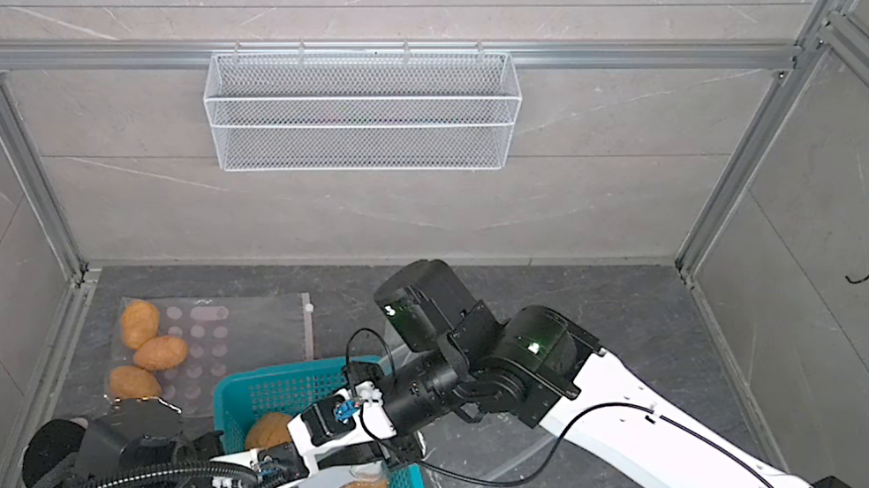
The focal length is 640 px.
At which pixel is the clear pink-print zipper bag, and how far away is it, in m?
(171, 352), 1.045 m
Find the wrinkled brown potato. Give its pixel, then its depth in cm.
(140, 318), 108.5 cm
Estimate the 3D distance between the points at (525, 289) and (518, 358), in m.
0.76
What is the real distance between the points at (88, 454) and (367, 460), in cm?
22.8
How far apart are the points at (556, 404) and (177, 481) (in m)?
0.31
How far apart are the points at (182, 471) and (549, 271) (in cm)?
88.8
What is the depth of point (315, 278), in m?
1.21
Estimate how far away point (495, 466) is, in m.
0.97
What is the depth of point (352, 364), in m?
0.58
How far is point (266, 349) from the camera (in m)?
1.11
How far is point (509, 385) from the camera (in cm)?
47.0
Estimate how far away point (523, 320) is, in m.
0.51
